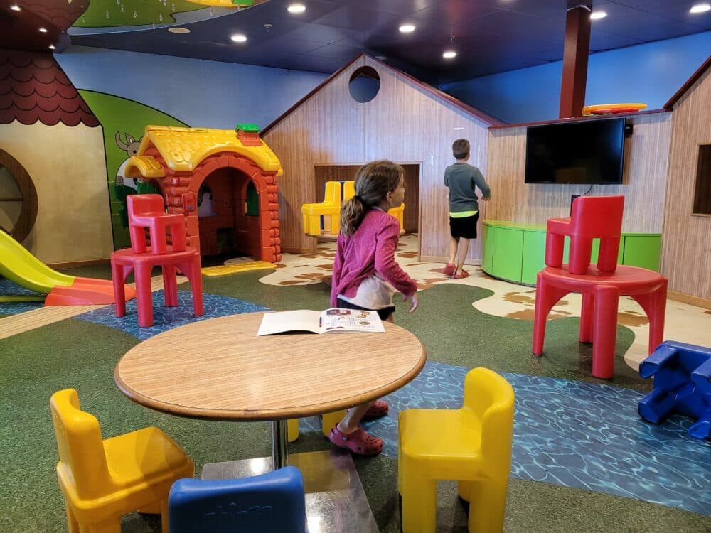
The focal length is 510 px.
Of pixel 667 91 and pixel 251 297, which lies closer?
pixel 251 297

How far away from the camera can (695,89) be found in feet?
16.2

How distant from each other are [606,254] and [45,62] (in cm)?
766

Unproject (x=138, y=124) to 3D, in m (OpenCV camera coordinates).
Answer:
(-3.45, -2.25, 8.09)

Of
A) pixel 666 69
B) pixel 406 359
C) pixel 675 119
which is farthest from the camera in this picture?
pixel 666 69

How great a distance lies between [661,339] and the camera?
3500 millimetres

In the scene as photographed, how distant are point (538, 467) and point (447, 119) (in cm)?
568

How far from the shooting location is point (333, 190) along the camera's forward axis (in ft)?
23.0

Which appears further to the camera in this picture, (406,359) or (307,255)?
(307,255)

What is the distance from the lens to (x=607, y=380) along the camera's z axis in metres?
3.31

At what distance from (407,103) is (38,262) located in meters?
5.23

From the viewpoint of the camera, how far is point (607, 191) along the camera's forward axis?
5938mm

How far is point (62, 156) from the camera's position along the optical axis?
7531 millimetres

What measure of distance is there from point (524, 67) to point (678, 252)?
5.86m

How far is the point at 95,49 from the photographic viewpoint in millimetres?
7555

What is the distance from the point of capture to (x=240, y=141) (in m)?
7.48

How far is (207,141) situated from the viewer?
7.11 meters

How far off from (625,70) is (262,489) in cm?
904

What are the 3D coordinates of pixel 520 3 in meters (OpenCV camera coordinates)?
(1.90, -3.03, 5.88)

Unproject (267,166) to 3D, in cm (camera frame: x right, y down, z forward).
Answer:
(-128, -146, 746)

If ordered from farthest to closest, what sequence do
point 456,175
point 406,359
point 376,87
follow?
point 376,87 > point 456,175 > point 406,359

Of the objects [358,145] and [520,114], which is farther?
[520,114]

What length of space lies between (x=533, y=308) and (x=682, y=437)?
247 cm
